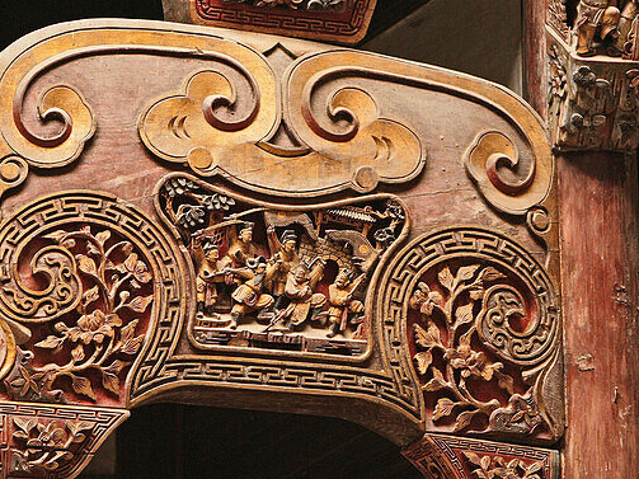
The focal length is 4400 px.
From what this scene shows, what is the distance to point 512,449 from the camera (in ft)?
38.6

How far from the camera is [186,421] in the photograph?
16106 mm

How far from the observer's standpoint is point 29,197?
1113cm

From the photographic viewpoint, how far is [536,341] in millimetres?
11943

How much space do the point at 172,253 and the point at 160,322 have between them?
0.66 ft

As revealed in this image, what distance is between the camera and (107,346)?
36.2 ft

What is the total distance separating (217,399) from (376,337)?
483mm

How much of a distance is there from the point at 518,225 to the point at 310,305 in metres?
0.87

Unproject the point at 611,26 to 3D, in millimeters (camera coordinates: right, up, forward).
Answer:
(805, 588, 12124)

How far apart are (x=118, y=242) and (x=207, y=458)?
4.67 m

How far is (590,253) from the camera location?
1211cm

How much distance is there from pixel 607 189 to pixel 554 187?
0.15 meters

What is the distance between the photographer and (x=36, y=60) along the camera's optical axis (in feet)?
37.0

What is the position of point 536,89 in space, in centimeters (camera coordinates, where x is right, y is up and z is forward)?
(61, 42, 1245)

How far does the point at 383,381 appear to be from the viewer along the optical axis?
11.5m

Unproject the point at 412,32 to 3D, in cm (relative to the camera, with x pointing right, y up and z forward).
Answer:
(33, 73, 1547)

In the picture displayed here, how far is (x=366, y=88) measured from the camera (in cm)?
1194

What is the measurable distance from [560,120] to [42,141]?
1716 mm
